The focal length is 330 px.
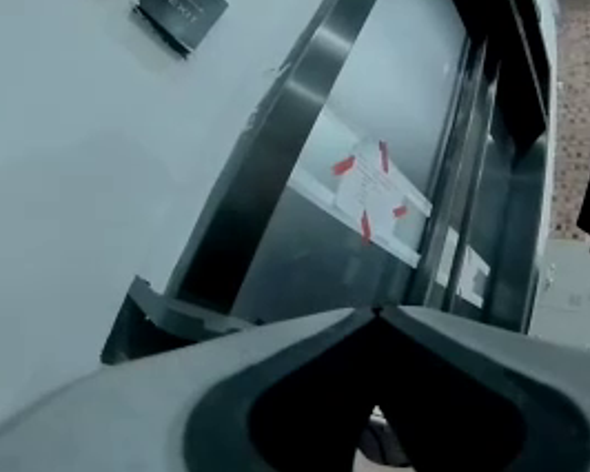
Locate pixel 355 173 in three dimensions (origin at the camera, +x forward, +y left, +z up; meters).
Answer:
(0.890, -0.162, 0.166)

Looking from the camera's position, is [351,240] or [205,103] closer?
[205,103]

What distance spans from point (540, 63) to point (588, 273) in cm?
155.7

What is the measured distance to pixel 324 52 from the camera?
1.490 ft

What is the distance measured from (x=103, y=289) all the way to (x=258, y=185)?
21.2cm

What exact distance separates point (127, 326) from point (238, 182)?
0.646ft

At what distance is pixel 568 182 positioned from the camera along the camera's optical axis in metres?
2.126

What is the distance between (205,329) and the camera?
29.9cm

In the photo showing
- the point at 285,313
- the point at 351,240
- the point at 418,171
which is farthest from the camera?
the point at 418,171

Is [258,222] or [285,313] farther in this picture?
[285,313]

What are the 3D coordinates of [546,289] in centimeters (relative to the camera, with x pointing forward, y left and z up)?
(171.3, -149.2, -40.5)

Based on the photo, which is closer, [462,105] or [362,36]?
[362,36]

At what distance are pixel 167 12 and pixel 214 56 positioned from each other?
81 millimetres

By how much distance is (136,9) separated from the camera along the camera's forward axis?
0.321 meters

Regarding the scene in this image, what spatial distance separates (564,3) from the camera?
261.4 cm

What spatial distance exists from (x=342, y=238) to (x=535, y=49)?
217.8 cm

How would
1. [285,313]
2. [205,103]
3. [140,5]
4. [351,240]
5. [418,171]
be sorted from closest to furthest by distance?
[140,5] → [205,103] → [285,313] → [351,240] → [418,171]

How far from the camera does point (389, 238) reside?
3.392 feet

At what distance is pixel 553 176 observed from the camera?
221.2 cm

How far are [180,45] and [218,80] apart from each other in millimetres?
67

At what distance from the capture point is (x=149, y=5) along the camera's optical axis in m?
0.322

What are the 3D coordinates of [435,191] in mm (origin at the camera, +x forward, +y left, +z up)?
(1200, -535, 158)

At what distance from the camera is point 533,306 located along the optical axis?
5.710ft
